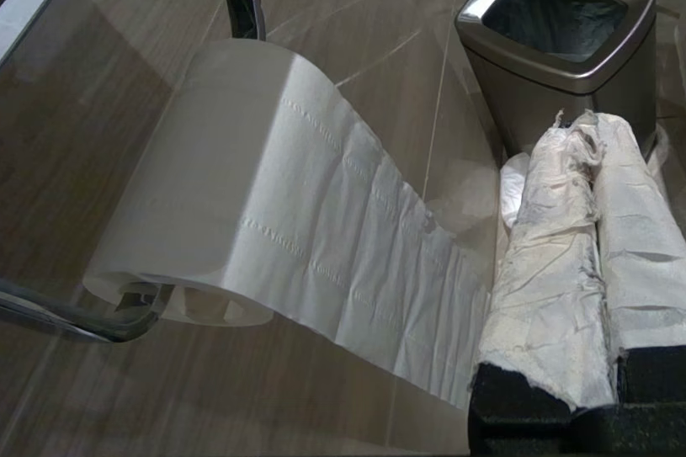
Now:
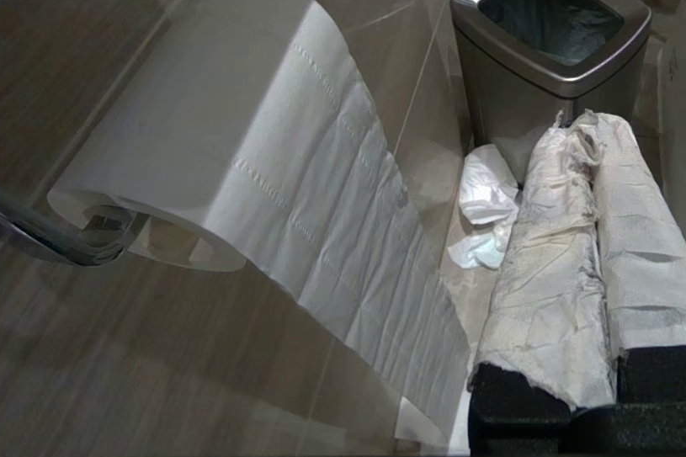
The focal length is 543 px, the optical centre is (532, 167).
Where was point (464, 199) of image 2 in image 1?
[506, 210]
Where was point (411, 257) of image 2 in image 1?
[449, 278]
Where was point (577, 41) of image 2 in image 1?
[587, 35]
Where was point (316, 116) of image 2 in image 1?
[320, 163]
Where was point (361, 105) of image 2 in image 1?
[365, 143]
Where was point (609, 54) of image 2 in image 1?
[618, 43]
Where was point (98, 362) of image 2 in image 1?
[169, 425]
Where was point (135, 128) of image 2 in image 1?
[148, 206]
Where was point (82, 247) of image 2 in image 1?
[113, 326]
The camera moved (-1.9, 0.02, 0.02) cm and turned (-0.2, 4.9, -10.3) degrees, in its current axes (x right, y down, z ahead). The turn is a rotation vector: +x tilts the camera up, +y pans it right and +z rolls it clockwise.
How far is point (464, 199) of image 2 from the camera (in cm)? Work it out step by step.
Match in image 1: (506, 210)
Lens distortion: small
Without the rotation = (506, 210) rotated by (0.2, -4.9, 10.3) degrees = (452, 199)
Shift in x = 452 − 464 = -12 px
Pixels from centre = 452 − 532 = -80 px
Depth = (focal length × move right − pixels from centre × move ahead) ÷ shift = (543 × (-1.9) − (-80) × 0.02) ÷ (-12) = (-1031.7 − (-1.6)) ÷ (-12) = -1030.1 ÷ (-12) = 85.8 cm
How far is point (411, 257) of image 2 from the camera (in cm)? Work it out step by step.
Match in image 1: (449, 278)
Lens distortion: small
Without the rotation = (449, 278) rotated by (0.2, -4.9, 10.3) degrees = (382, 257)
Shift in x = 382 − 411 = -29 px
Pixels from centre = 382 − 532 = -150 px
Depth = (focal length × move right − pixels from centre × move ahead) ÷ shift = (543 × (-1.9) − (-150) × 0.02) ÷ (-29) = (-1031.7 − (-3)) ÷ (-29) = -1028.7 ÷ (-29) = 35.5 cm
